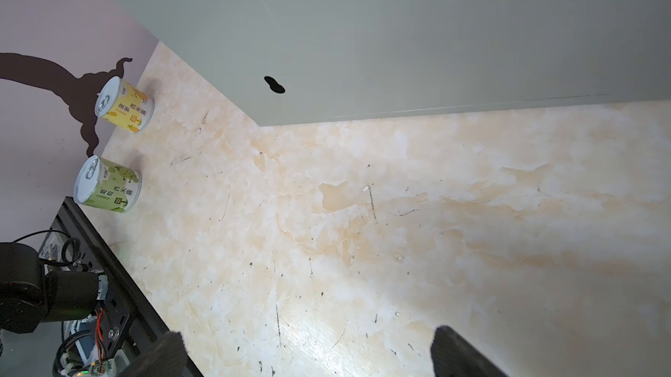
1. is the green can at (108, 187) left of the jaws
yes
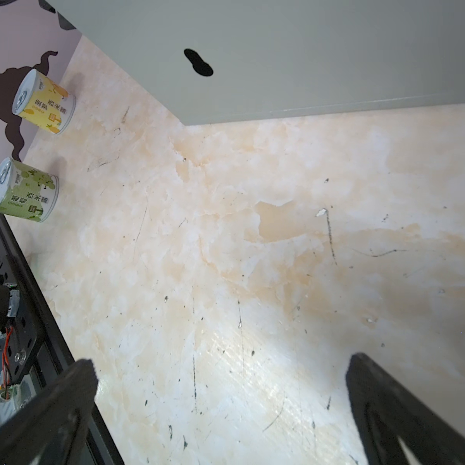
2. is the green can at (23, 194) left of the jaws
yes
